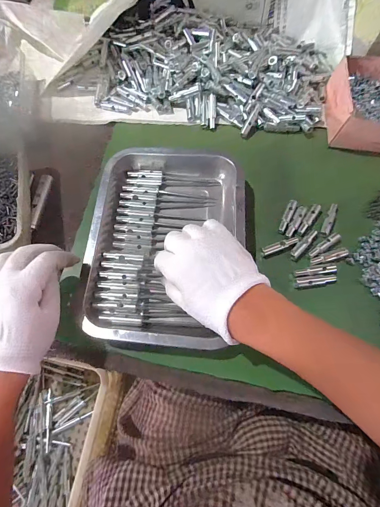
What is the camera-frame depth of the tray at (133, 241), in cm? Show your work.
Edge pixels: (162, 148), (163, 347)
Real size across the view ≈ 25.3 cm
Apparent size = √((163 − 162)² + (347 − 148)²) = 199 px
Focal length ≈ 270 px
Distance = focal length × real size ÷ apparent size = 270 × 25.3 ÷ 199 = 34.3 cm
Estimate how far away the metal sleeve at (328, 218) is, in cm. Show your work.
Edge pixels: (335, 204), (324, 236)
Real size across the view ≈ 4.6 cm
Apparent size = √((335 − 324)² + (236 − 204)²) = 34 px
Distance = focal length × real size ÷ apparent size = 270 × 4.6 ÷ 34 = 36.5 cm
